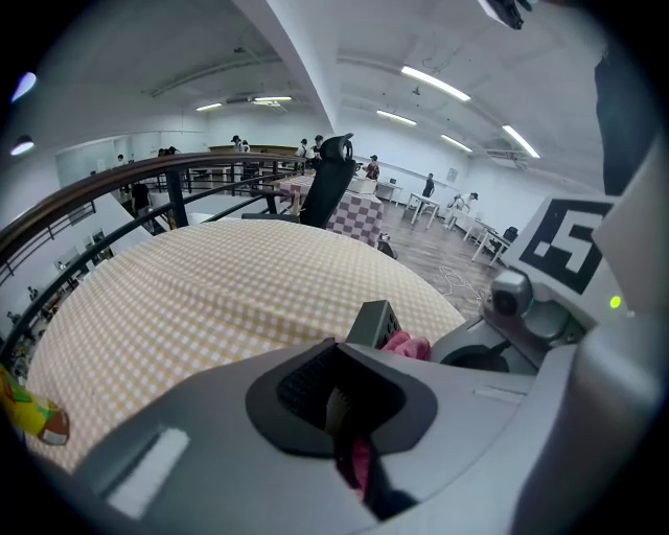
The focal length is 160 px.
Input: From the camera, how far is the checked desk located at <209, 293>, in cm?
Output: 24 cm.
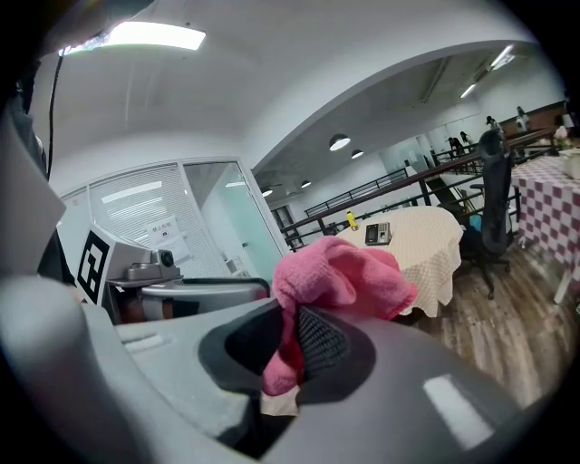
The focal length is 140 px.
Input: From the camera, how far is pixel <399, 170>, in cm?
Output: 526 cm.
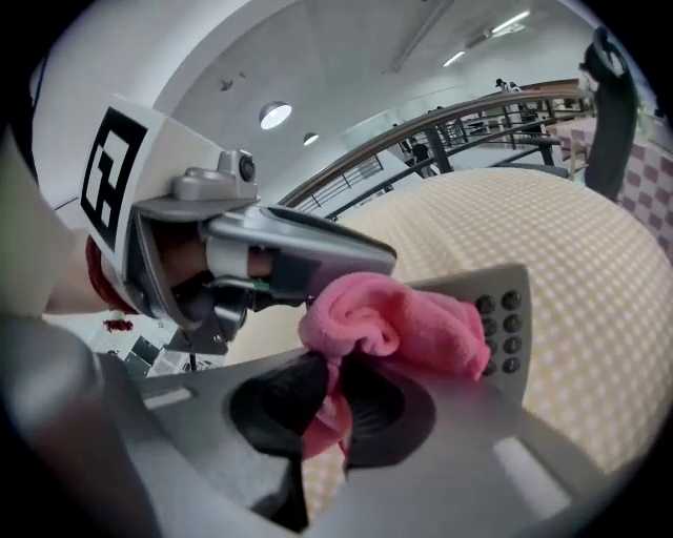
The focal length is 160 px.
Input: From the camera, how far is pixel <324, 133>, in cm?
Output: 464 cm.
